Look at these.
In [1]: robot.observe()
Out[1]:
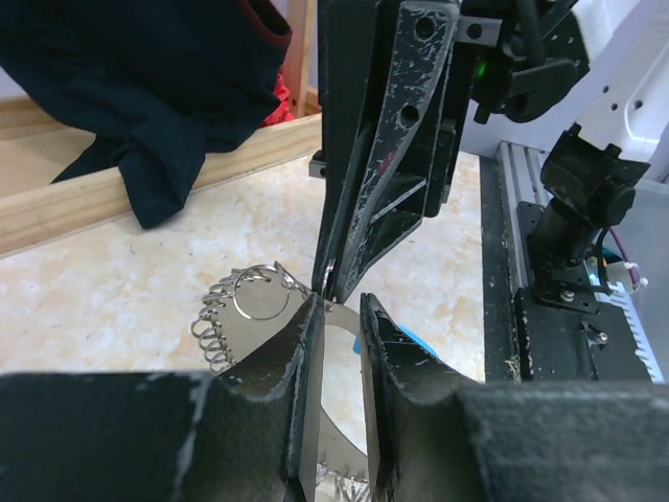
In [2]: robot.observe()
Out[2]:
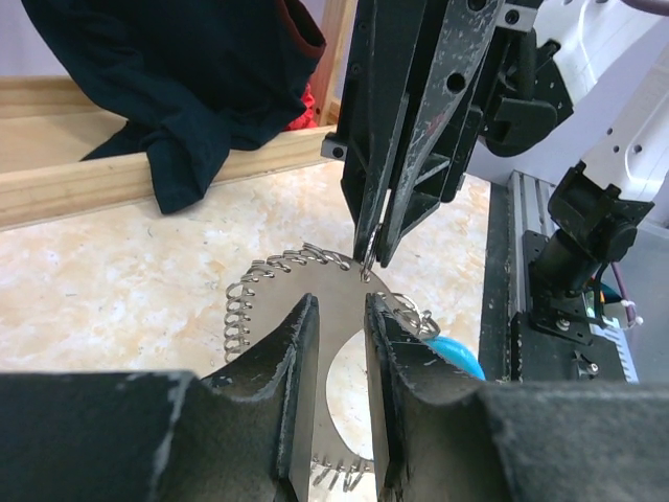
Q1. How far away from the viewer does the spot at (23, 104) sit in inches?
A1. 20.5

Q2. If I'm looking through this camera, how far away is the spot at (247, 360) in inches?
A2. 3.4

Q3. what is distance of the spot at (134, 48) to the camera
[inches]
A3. 18.2

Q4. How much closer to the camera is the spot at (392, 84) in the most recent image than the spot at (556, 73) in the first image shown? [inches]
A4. 3.6

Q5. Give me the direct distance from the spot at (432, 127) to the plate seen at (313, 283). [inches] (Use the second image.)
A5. 3.2

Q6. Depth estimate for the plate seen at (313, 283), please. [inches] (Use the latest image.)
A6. 6.9

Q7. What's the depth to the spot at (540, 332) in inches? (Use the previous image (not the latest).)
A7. 15.9

